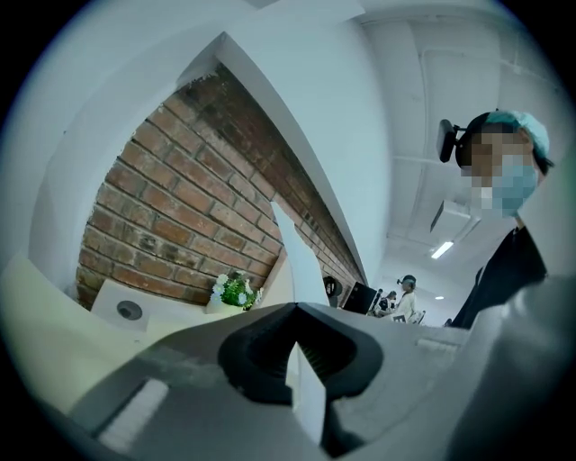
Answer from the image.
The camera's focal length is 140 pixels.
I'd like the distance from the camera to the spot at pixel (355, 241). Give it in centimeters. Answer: Around 99.2 centimeters
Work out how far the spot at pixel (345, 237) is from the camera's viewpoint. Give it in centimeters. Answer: Around 102.5 centimeters
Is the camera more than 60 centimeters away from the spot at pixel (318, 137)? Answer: No
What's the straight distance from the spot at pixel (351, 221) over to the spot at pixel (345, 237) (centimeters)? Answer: Around 23.9 centimeters
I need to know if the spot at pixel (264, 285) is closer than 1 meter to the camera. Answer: Yes
